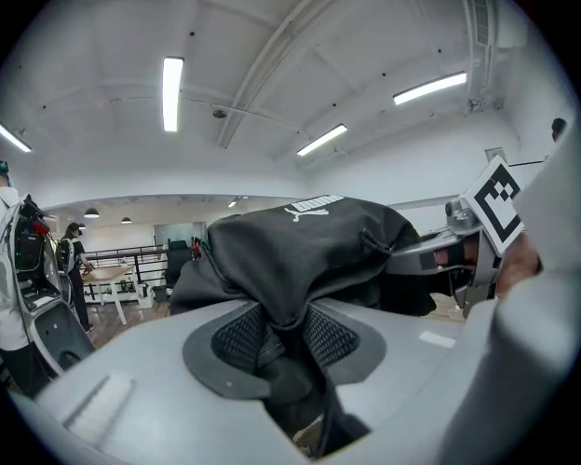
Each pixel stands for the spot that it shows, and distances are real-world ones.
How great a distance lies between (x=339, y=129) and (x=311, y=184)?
104.52 inches

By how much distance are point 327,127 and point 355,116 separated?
2.245 feet

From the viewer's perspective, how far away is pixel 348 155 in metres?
3.615

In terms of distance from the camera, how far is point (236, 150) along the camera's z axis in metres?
3.322

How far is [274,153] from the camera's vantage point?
3.876 metres

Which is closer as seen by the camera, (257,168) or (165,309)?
(165,309)

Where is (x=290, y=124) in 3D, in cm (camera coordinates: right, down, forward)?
(3.3, -245.9, 271.9)

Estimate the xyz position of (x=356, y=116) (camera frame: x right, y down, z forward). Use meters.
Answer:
(1.461, -2.522, 2.381)

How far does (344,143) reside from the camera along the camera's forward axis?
11.051 feet

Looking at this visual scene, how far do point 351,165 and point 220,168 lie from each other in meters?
3.558

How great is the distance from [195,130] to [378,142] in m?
4.466

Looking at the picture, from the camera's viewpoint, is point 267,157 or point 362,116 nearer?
point 362,116

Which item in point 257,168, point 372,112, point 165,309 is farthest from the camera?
point 257,168

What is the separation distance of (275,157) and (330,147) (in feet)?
5.435

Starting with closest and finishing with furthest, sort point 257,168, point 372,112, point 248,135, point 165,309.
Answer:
1. point 165,309
2. point 372,112
3. point 248,135
4. point 257,168

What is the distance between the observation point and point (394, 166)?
2.812 metres

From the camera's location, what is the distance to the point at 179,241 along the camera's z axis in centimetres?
239.4

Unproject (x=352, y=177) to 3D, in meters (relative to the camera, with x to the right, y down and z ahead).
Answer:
(1.776, -1.558, 3.688)

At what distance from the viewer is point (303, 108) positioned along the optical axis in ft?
7.472

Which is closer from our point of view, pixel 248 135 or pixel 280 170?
pixel 248 135

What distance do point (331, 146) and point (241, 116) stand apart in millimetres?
2494

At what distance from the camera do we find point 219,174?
305.3 cm

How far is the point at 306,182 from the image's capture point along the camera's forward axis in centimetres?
493.8
